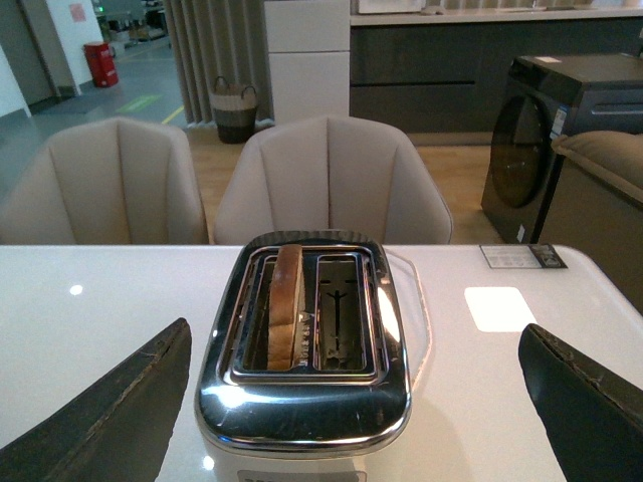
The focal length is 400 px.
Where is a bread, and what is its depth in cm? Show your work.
Pixel: (287, 300)
Opposite edges: (269, 306), (298, 308)
Span in pixels = √((298 - 269)² + (308 - 306)²) = 29 px
Physical span ≈ 2.2 cm
Depth = focal length · physical span / span in pixels = 400 · 2.2 / 29 = 30.3 cm
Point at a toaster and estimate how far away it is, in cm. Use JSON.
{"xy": [301, 402], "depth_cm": 26.5}
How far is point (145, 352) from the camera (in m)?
0.084
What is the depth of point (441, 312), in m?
0.608
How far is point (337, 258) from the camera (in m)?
0.409
